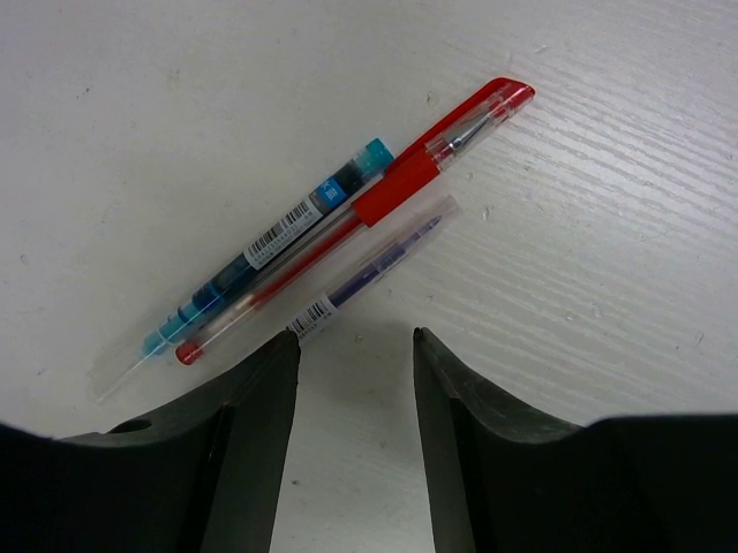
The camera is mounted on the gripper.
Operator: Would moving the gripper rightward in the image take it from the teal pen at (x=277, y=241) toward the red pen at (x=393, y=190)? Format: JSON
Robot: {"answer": "yes"}
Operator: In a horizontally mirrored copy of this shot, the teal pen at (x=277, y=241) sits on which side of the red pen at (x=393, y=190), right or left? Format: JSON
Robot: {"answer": "right"}
